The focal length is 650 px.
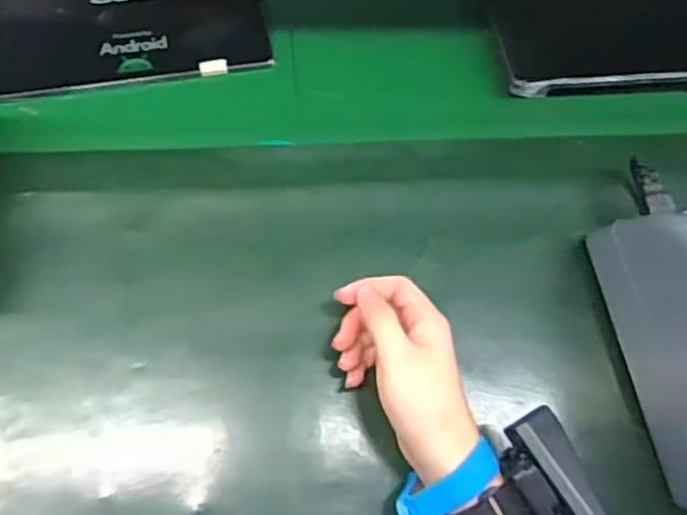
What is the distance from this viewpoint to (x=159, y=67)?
56.2 centimetres

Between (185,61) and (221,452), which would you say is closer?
(221,452)

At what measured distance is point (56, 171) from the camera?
521 mm

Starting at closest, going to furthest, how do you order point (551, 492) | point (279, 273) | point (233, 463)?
point (551, 492) → point (233, 463) → point (279, 273)

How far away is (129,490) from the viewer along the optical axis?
1.510 ft

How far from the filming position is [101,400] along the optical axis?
0.472 m

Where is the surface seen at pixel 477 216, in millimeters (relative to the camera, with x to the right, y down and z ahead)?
(111, -38, 556)

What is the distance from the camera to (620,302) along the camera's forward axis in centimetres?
50.9

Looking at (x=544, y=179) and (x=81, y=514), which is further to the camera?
(x=544, y=179)

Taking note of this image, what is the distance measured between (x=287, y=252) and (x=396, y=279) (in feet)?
0.335

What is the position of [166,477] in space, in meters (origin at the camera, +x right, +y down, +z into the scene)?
(-0.122, 0.145, 0.468)

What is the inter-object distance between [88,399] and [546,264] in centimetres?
37.0

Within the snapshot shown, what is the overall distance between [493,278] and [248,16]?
0.328 metres

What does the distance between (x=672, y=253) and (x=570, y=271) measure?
0.363 feet

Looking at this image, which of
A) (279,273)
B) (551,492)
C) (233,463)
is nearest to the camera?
(551,492)

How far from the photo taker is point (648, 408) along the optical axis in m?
0.499

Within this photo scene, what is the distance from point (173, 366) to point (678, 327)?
0.345m

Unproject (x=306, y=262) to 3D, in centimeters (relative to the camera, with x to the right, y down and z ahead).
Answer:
(-3.1, 0.1, 52.8)

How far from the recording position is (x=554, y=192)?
0.578 m

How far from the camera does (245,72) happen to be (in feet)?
1.894

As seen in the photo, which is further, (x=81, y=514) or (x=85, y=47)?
(x=85, y=47)

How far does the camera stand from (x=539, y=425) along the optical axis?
1.426ft

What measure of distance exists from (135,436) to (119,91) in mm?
285
